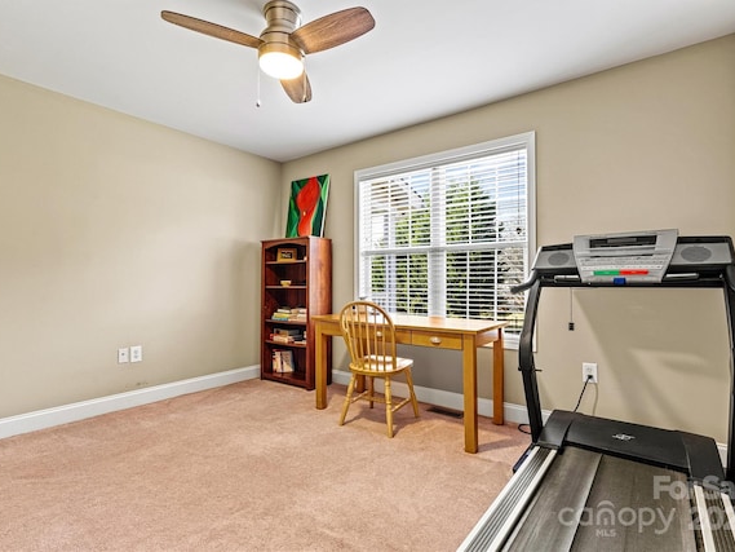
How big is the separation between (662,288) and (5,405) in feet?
14.2

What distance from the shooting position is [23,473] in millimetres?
2113

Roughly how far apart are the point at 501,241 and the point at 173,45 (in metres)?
2.53

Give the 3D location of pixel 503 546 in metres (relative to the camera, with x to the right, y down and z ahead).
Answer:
(0.44, 0.88, 1.26)

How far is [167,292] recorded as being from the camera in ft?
11.6

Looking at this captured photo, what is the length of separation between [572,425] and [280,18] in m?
2.61

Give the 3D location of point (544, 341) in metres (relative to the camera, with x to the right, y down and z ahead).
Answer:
(1.25, 0.47, 2.72)

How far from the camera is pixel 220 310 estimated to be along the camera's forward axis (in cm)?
396

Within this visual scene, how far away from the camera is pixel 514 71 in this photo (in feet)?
8.31

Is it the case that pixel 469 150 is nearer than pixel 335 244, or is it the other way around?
pixel 469 150

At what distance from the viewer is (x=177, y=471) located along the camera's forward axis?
2.13m

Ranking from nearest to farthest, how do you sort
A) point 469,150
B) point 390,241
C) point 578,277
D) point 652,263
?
point 652,263, point 578,277, point 469,150, point 390,241

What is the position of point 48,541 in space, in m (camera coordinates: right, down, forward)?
(-1.28, 1.06, 1.57)

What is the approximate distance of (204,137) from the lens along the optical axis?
149 inches

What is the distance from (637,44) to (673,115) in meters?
0.47

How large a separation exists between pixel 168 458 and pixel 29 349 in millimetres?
1414

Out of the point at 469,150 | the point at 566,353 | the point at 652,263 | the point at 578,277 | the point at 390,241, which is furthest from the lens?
the point at 390,241

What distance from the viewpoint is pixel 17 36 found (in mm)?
2238

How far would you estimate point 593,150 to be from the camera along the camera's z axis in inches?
100

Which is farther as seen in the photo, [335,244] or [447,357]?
[335,244]

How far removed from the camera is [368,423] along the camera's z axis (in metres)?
2.80

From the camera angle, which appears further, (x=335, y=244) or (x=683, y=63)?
(x=335, y=244)

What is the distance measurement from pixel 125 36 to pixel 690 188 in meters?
3.37
